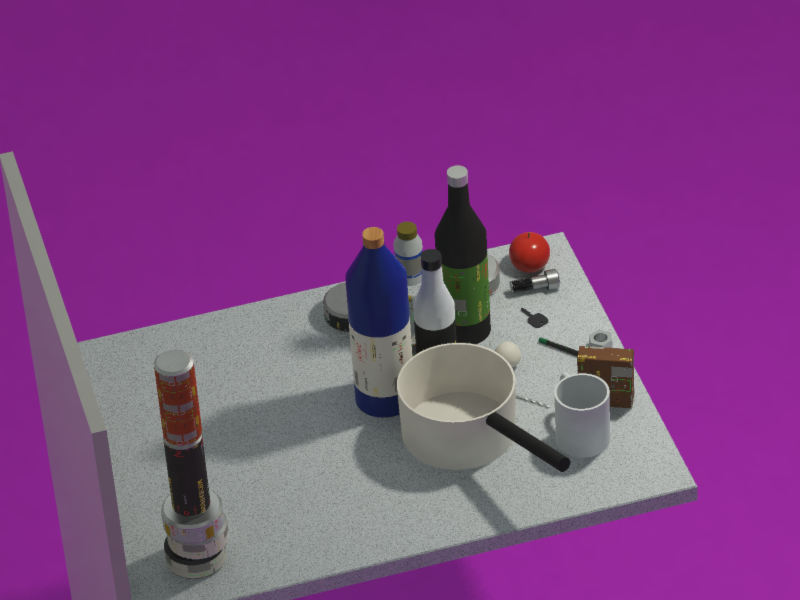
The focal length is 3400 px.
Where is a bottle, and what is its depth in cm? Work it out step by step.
Location: (464, 260)
Endpoints: (441, 256), (486, 254)
Size in pixels = sqrt((486 - 441)**2 + (256 - 254)**2) = 45 px
Actual size ~ 6.7 cm
Distance from the camera = focal length * actual size / size in pixels = 3400 * 6.7 / 45 = 506.2 cm
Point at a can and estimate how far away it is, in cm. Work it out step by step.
Location: (187, 478)
Endpoints: (168, 478), (206, 473)
Size in pixels = sqrt((206 - 168)**2 + (478 - 473)**2) = 38 px
Actual size ~ 5.3 cm
Distance from the camera = focal length * actual size / size in pixels = 3400 * 5.3 / 38 = 474.2 cm
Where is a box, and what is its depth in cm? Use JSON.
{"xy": [610, 371], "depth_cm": 490.4}
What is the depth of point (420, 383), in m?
4.949
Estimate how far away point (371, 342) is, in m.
4.866
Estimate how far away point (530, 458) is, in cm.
487.6
